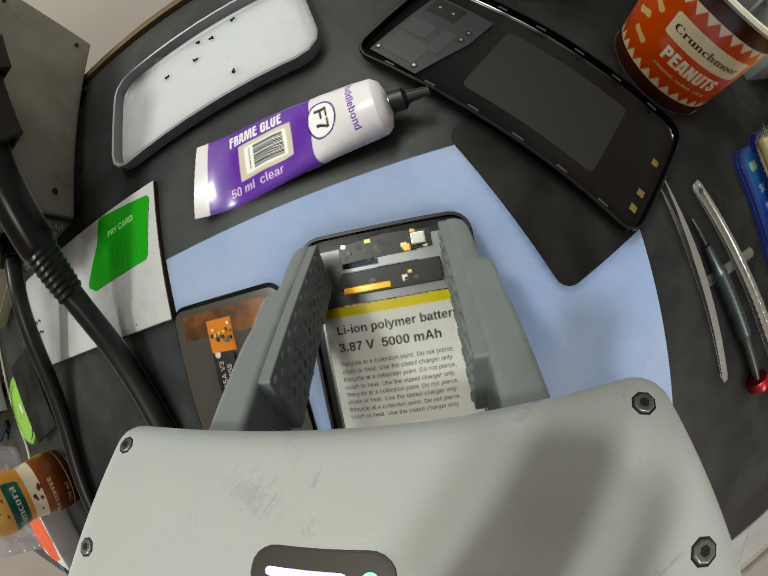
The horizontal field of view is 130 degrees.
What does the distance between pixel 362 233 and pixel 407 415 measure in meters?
0.08

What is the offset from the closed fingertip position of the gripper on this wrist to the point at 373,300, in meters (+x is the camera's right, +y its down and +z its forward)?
(-0.004, 0.024, -0.001)

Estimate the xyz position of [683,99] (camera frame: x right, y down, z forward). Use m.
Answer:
(0.158, -0.099, 0.108)

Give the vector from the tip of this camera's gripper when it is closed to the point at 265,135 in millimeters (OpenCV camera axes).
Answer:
(-59, -57, 6)

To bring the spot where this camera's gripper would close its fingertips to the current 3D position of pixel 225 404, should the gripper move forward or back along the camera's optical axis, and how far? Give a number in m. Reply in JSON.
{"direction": "back", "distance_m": 0.072}

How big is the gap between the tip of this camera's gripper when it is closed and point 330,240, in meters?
0.02

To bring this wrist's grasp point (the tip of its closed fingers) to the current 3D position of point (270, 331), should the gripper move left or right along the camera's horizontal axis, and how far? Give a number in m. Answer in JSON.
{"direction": "left", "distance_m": 0.032}

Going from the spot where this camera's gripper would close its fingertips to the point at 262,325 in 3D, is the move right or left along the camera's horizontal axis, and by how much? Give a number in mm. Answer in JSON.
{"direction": "left", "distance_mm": 35}

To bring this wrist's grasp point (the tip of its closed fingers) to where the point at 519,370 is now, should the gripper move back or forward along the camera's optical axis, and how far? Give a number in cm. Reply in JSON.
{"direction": "back", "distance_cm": 8.1}

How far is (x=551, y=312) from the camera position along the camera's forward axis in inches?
5.33

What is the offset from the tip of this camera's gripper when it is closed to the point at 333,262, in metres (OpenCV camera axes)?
(-0.021, 0.008, 0.002)

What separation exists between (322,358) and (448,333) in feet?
0.18

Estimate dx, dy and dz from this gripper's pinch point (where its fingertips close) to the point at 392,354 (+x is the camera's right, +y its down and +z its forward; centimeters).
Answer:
(0.4, 4.6, -0.7)

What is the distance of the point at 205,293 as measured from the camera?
0.16 m

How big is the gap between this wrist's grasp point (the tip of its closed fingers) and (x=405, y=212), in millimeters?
17

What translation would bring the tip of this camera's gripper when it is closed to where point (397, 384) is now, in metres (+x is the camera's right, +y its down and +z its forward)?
(0.006, 0.059, -0.007)

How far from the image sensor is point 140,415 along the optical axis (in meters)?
0.17

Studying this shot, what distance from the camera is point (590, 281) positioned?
13.3 cm

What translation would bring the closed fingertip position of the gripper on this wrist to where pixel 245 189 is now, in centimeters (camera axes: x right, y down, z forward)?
(-6.9, -3.1, 1.1)

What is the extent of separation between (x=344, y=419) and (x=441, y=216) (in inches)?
3.82
